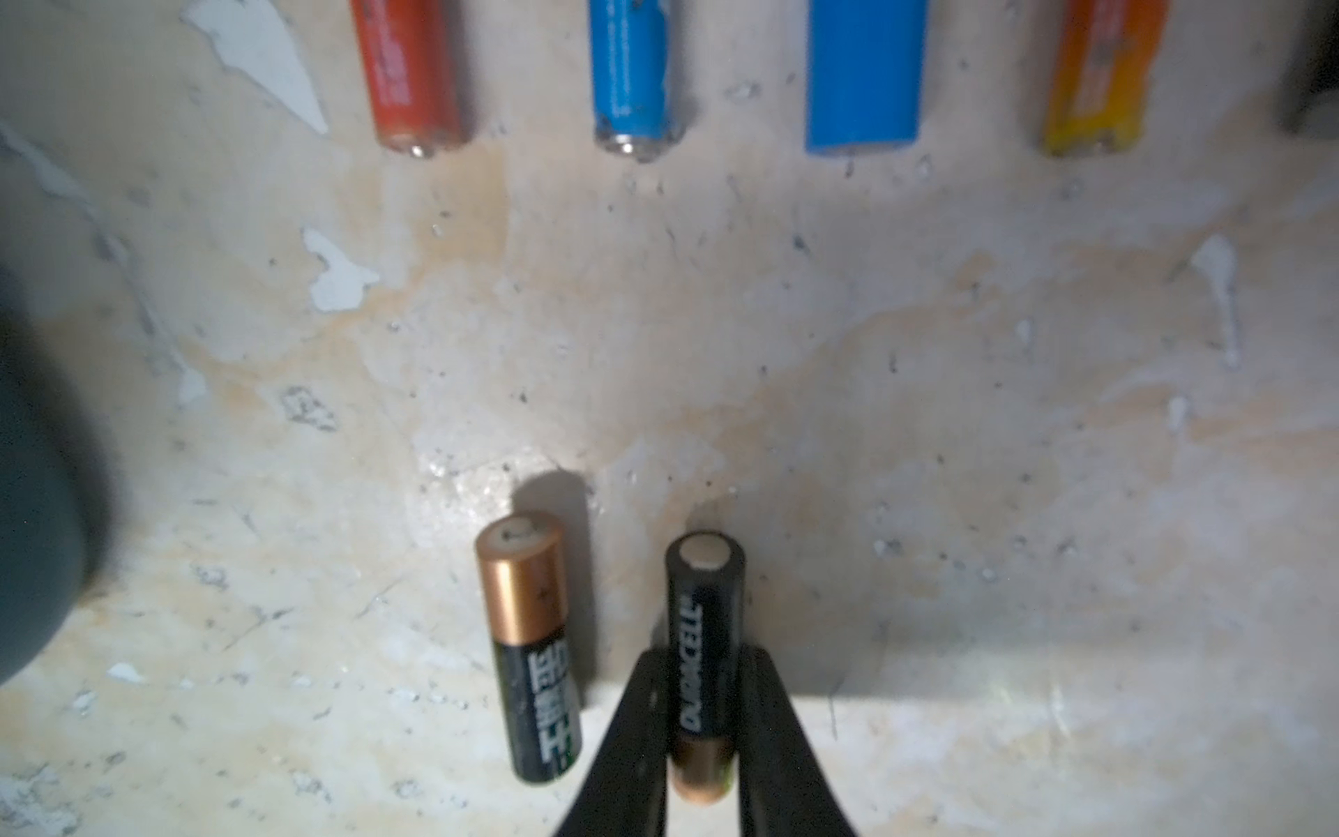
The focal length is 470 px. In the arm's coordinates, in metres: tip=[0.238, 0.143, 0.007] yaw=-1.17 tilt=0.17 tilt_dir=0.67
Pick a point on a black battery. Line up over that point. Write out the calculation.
Black battery: pixel (706, 602)
Where the gripper would land: (685, 679)
Error right in the picture ≈ 0.004 m
Error up in the picture ≈ 0.028 m
Picture right, in the arm's axes = (cos(yaw), sin(yaw)) = (cos(-1.17), sin(-1.17)) = (0.390, -0.921)
Picture up, in the arm's axes = (-sin(yaw), cos(yaw)) = (0.921, 0.390)
Move = error right * picture right + error up * picture up = 0.004 * (0.390, -0.921) + 0.028 * (0.921, 0.390) = (0.027, 0.007) m
Goal = tip + move = (0.238, 0.143) + (0.027, 0.007) = (0.265, 0.150) m
Length of the move = sqrt(0.027^2 + 0.007^2) = 0.028 m
Lined up already (within 0.02 m)? 0.028 >= 0.02, so no
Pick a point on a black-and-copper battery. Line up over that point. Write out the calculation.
Black-and-copper battery: pixel (532, 653)
Where the gripper would land: (685, 679)
Error right in the picture ≈ -0.024 m
Error up in the picture ≈ 0.017 m
Picture right, in the arm's axes = (cos(yaw), sin(yaw)) = (cos(-1.17), sin(-1.17)) = (0.390, -0.921)
Picture up, in the arm's axes = (-sin(yaw), cos(yaw)) = (0.921, 0.390)
Move = error right * picture right + error up * picture up = -0.024 * (0.390, -0.921) + 0.017 * (0.921, 0.390) = (0.006, 0.029) m
Goal = tip + move = (0.238, 0.143) + (0.006, 0.029) = (0.244, 0.172) m
Length of the move = sqrt(0.006^2 + 0.029^2) = 0.030 m
Lined up already (within 0.02 m)? 0.030 >= 0.02, so no
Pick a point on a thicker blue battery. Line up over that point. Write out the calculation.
Thicker blue battery: pixel (865, 72)
Where the gripper would land: (685, 679)
Error right in the picture ≈ 0.022 m
Error up in the picture ≈ 0.095 m
Picture right, in the arm's axes = (cos(yaw), sin(yaw)) = (cos(-1.17), sin(-1.17)) = (0.390, -0.921)
Picture up, in the arm's axes = (-sin(yaw), cos(yaw)) = (0.921, 0.390)
Move = error right * picture right + error up * picture up = 0.022 * (0.390, -0.921) + 0.095 * (0.921, 0.390) = (0.096, 0.017) m
Goal = tip + move = (0.238, 0.143) + (0.096, 0.017) = (0.334, 0.160) m
Length of the move = sqrt(0.096^2 + 0.017^2) = 0.097 m
Lined up already (within 0.02 m)? 0.097 >= 0.02, so no
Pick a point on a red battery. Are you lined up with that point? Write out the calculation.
Red battery: pixel (413, 72)
Where the gripper would land: (685, 679)
Error right in the picture ≈ -0.033 m
Error up in the picture ≈ 0.097 m
Picture right, in the arm's axes = (cos(yaw), sin(yaw)) = (cos(-1.17), sin(-1.17)) = (0.390, -0.921)
Picture up, in the arm's axes = (-sin(yaw), cos(yaw)) = (0.921, 0.390)
Move = error right * picture right + error up * picture up = -0.033 * (0.390, -0.921) + 0.097 * (0.921, 0.390) = (0.076, 0.068) m
Goal = tip + move = (0.238, 0.143) + (0.076, 0.068) = (0.314, 0.211) m
Length of the move = sqrt(0.076^2 + 0.068^2) = 0.102 m
Lined up (within 0.02 m)? 0.102 >= 0.02, so no
